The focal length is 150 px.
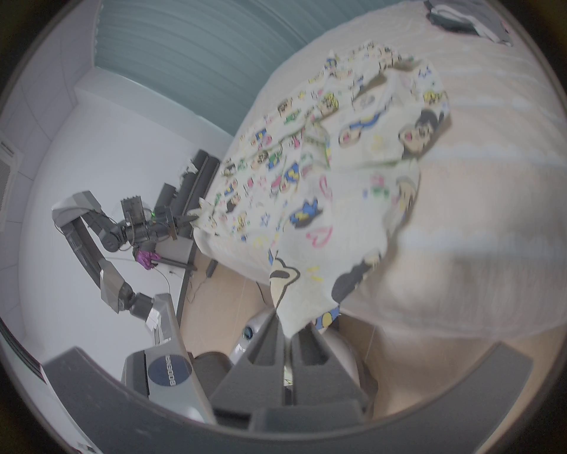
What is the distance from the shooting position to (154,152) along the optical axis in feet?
4.84

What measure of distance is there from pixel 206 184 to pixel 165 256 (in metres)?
1.12

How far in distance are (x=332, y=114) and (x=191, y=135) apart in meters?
2.30

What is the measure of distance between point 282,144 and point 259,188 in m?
0.10

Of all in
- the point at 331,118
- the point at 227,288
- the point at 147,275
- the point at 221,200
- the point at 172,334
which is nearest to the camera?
the point at 331,118

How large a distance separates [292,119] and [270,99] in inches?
15.97

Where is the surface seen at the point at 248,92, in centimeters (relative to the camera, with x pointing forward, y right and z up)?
(141.1, -40.1, 157.4)

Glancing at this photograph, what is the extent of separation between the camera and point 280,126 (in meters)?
0.33

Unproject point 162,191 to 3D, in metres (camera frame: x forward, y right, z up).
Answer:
(1.590, -1.503, 0.439)

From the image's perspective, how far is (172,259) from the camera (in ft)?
5.78

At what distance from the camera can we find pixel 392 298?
0.320ft

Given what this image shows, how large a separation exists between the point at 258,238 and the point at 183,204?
195.4cm

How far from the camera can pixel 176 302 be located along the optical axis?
1812mm

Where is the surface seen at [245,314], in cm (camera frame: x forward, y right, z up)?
(87.5, -23.6, -54.5)

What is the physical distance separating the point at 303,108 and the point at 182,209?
1.95 meters

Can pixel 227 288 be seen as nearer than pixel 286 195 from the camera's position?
No

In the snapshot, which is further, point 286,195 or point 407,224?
point 286,195

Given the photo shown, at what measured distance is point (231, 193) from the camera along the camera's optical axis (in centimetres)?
37.9

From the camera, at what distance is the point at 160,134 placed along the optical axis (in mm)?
1466

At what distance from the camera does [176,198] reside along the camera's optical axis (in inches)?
66.64

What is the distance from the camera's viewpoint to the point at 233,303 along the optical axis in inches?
39.61

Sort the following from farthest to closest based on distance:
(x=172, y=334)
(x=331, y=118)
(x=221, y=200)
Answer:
1. (x=221, y=200)
2. (x=172, y=334)
3. (x=331, y=118)

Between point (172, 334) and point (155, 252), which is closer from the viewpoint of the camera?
point (172, 334)
